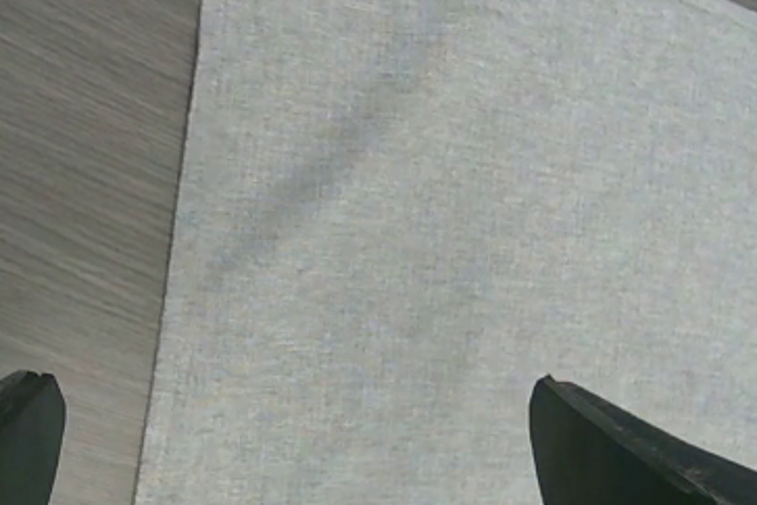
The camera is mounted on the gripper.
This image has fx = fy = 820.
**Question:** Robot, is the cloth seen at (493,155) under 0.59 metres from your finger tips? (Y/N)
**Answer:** Y

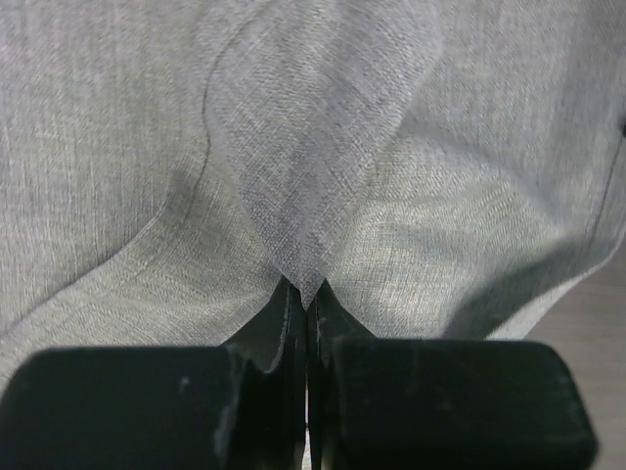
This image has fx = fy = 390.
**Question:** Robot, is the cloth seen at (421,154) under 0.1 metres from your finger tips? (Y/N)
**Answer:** Y

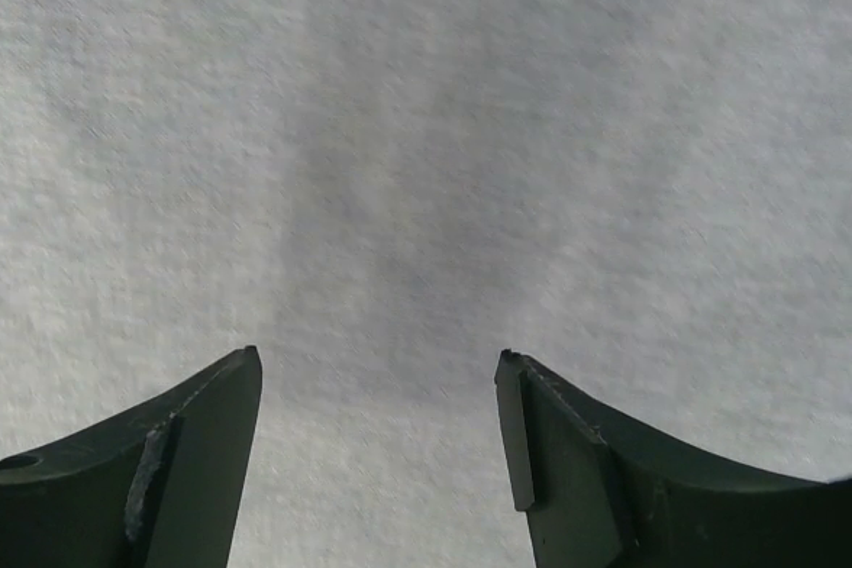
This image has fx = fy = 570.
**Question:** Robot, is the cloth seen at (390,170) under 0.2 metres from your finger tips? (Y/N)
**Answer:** Y

